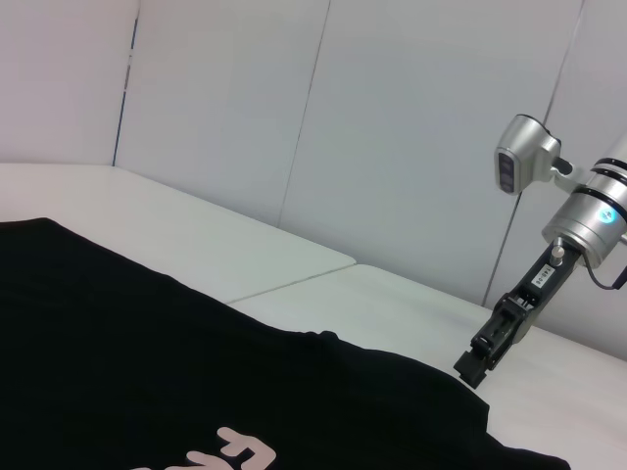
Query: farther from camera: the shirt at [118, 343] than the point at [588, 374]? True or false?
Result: false
